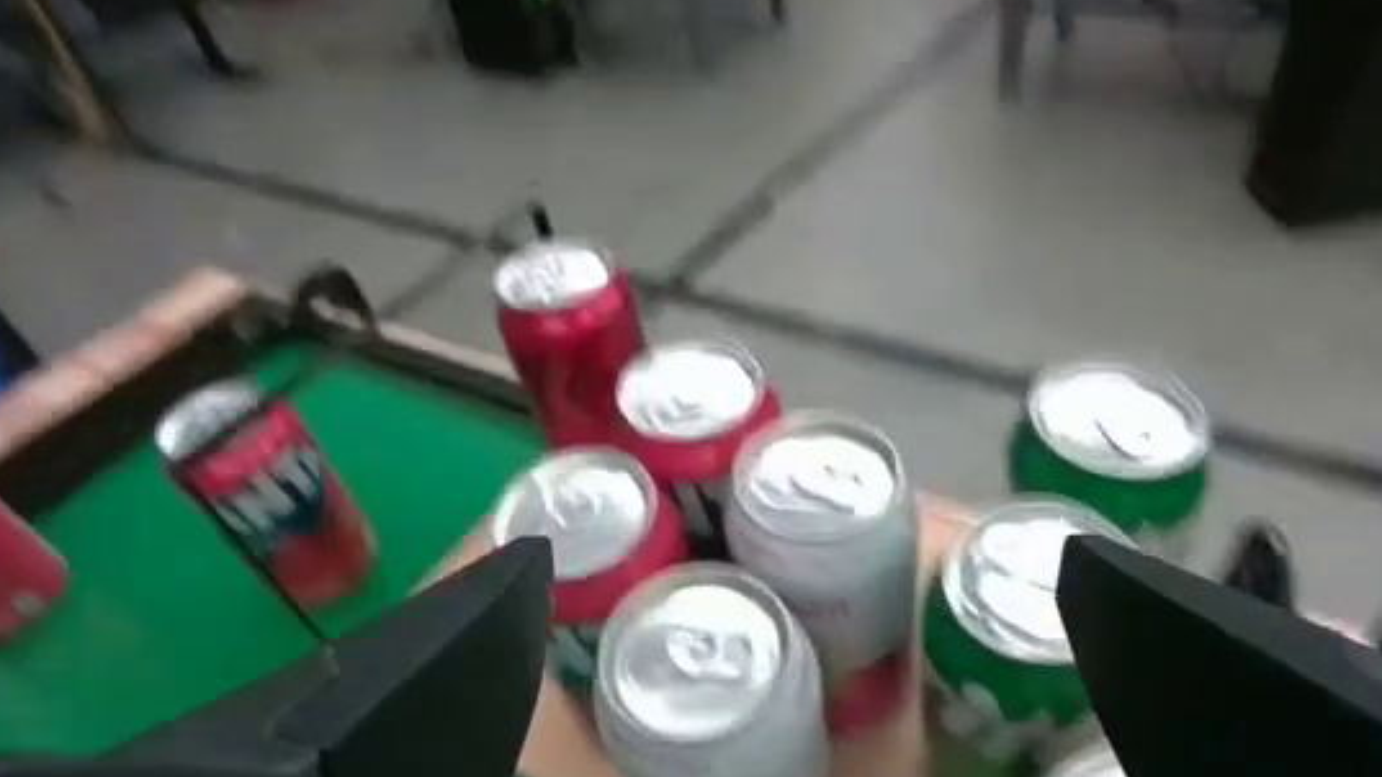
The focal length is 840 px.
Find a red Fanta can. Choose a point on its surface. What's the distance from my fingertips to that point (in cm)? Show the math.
Where the fingertips would meet: pixel (829, 581), depth ≈ 10.9 cm
Red Fanta can: pixel (263, 479), depth ≈ 40.6 cm
Forward = object depth − fingertip depth = 40.6 − 10.9 = 29.7 cm
Right of the fingertips ≈ -24.7 cm
Down from the fingertips ≈ 0.2 cm
Total distance = √(forward² + right² + down²) = √(29.7² + (-24.7)² + 0.2²) = 38.6 cm
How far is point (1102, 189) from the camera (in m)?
2.231
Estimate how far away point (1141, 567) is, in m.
0.092
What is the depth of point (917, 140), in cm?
255.1
